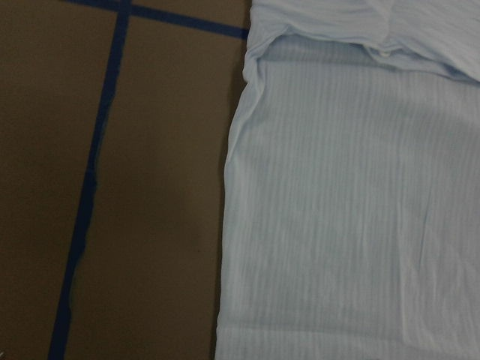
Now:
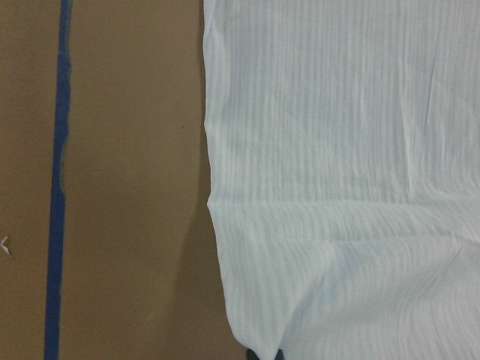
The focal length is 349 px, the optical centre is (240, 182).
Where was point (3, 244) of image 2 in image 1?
out of view
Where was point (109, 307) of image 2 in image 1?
out of view
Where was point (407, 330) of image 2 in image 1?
out of view
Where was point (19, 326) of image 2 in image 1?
out of view
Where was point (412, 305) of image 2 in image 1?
out of view
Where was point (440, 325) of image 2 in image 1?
out of view
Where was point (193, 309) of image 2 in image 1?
out of view
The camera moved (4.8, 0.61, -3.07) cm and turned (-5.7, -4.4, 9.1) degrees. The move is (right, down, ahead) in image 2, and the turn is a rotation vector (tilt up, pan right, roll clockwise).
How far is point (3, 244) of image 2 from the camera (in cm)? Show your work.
In image 1: out of view, so can't triangulate
Depth by eye ≈ 23.7 cm
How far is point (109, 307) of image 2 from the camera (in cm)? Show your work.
In image 1: out of view, so can't triangulate
Depth by eye ≈ 24.2 cm
